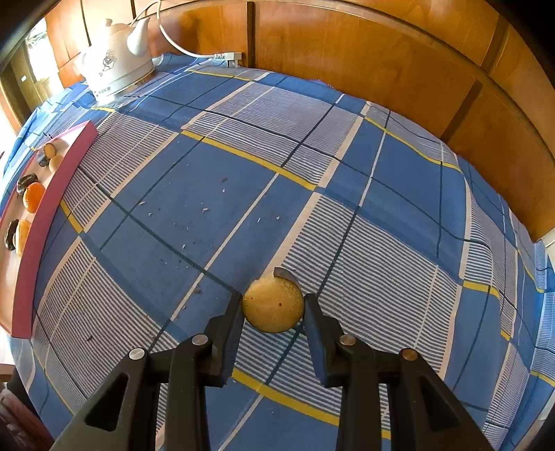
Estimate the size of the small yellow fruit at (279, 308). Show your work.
True size ≈ 3.3 cm
Endpoints: (248, 289), (298, 320)
Size in pixels = √((298 - 248)² + (320 - 289)²) = 59 px
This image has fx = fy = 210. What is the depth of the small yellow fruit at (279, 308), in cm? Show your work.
Depth = focal length · true size / size in pixels = 210 · 3.3 / 59 = 11.7 cm
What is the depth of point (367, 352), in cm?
6.9
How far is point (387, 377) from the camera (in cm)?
6.1
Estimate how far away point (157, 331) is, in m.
0.124
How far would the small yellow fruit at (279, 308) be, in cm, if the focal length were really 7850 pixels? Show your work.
Depth = focal length · true size / size in pixels = 7850 · 3.3 / 59 = 439.1 cm
